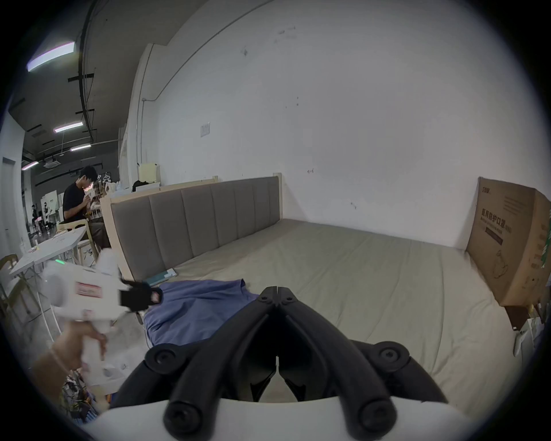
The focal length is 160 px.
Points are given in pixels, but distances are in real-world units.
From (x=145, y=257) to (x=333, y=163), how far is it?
1.215 metres

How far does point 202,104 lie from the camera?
1624 mm

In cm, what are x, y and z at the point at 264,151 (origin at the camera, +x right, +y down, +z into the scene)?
(-9.4, -60.0, 132.9)

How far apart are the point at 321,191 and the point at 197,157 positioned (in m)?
1.699

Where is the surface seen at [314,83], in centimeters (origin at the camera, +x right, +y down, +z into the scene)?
(29.4, -101.4, 90.9)

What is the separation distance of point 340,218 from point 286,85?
45.35 inches

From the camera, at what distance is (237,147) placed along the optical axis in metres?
1.491

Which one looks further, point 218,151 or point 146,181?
point 146,181

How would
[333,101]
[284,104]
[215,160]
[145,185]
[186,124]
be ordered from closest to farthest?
1. [333,101]
2. [284,104]
3. [215,160]
4. [186,124]
5. [145,185]

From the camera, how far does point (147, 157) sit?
310.1 centimetres

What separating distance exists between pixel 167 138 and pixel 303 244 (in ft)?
10.402

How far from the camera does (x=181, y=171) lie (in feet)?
7.493

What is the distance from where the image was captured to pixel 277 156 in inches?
50.11

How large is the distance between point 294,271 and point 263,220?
1.961 ft

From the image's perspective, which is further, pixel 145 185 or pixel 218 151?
pixel 145 185

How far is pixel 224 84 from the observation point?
1354 millimetres

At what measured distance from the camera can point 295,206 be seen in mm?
1311

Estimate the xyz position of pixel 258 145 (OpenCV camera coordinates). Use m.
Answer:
(-0.150, -0.670, 1.348)

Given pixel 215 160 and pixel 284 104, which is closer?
pixel 284 104

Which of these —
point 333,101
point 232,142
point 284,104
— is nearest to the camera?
point 333,101

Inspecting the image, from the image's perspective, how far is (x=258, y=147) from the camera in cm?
135.2

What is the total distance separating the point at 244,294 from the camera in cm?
50.1

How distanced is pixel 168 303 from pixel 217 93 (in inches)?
81.03
